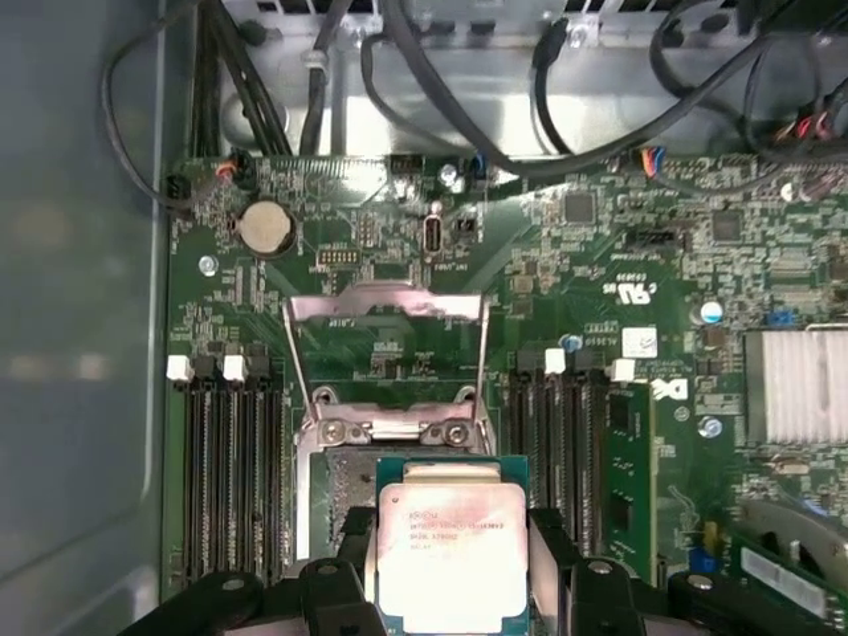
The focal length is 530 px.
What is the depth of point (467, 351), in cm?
20.4
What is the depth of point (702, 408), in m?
0.201
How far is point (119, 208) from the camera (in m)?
0.179
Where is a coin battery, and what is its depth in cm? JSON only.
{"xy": [269, 228], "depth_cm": 20.2}
